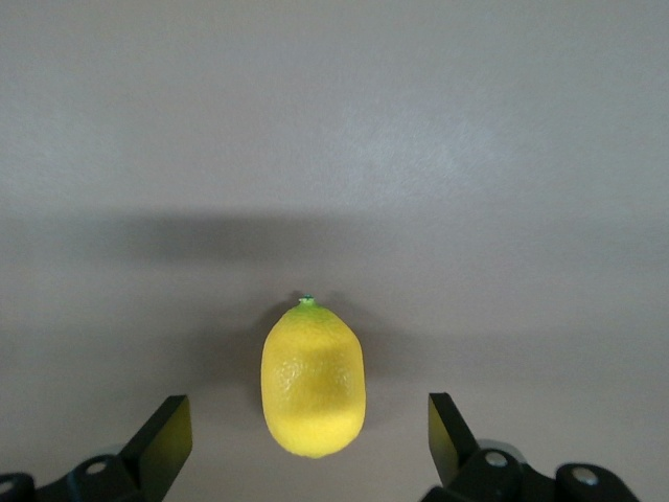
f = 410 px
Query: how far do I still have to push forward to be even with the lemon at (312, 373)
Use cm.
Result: approximately 4.1 cm
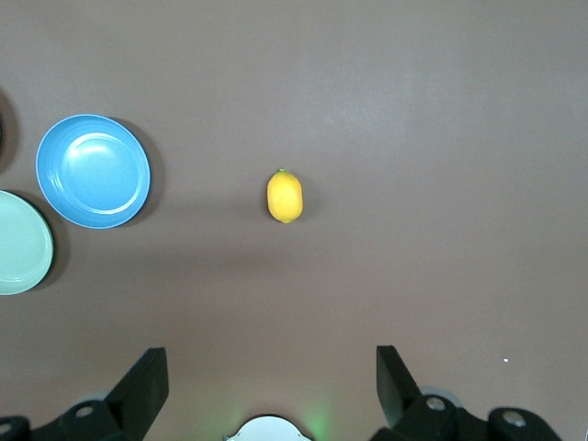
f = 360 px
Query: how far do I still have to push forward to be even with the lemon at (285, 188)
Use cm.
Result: approximately 43.2 cm
